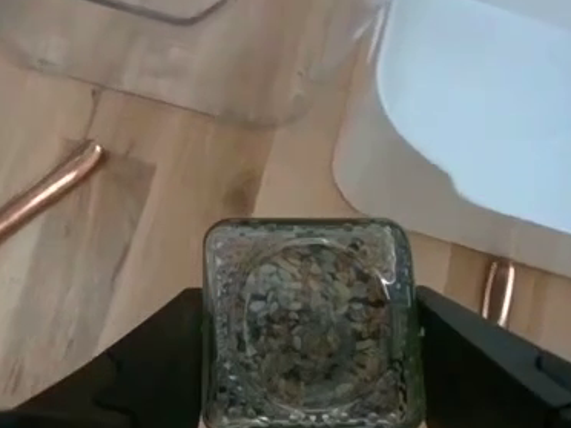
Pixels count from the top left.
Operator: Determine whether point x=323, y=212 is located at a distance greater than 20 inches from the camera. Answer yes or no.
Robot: No
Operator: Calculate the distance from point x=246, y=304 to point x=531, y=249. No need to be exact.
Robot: About 6 inches
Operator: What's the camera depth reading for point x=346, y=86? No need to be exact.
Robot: About 9 inches
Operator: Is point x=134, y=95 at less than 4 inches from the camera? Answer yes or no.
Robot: No
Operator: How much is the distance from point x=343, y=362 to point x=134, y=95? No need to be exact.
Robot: About 6 inches
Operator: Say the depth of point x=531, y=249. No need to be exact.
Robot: About 8 inches
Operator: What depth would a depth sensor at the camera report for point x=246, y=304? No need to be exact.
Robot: About 4 inches
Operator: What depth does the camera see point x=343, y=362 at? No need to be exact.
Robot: About 4 inches
